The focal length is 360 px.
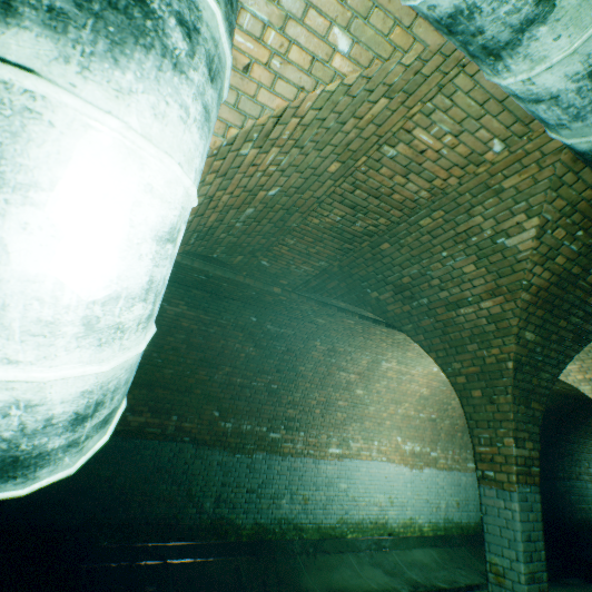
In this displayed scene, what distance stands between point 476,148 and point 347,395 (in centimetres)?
675

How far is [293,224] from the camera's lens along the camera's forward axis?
13.4 feet

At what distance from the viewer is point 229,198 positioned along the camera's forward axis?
3213 mm

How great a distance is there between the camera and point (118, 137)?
2.42 feet

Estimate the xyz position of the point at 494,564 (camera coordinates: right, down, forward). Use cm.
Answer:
(214, 290, 362)

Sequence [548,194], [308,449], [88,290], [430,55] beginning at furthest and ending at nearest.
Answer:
[308,449] > [548,194] > [430,55] > [88,290]

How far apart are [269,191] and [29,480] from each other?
281 centimetres

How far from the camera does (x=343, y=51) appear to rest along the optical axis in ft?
6.98

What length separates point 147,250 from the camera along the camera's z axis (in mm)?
855

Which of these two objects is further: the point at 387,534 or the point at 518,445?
the point at 387,534

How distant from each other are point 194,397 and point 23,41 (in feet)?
23.0

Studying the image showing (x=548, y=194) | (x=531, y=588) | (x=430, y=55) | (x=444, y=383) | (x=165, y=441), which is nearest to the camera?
(x=430, y=55)

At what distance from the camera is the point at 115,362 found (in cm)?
90

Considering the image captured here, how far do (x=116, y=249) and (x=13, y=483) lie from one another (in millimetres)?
756

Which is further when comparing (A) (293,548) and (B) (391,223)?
(A) (293,548)

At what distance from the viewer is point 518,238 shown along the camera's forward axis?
333 cm

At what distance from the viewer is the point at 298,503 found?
7526 mm

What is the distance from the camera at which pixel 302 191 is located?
349cm

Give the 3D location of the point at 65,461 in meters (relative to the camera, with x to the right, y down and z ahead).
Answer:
(-0.67, 0.48, 1.06)

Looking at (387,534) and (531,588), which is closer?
(531,588)

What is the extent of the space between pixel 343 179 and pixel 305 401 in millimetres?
5905

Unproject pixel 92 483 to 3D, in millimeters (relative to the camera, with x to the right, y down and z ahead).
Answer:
(-3377, 3142, 6017)

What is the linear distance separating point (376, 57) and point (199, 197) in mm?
1581
